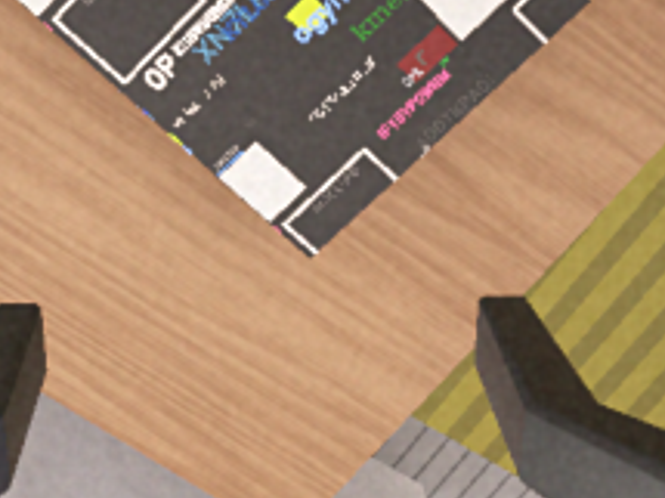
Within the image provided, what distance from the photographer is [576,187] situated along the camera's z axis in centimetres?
50.9

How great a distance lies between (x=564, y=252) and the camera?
52.3cm

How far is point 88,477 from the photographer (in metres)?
0.957

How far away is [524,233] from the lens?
517mm

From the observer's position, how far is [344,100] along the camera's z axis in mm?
450

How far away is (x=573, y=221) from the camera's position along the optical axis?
0.516 meters

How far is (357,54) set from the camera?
0.442 meters

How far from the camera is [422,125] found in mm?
457
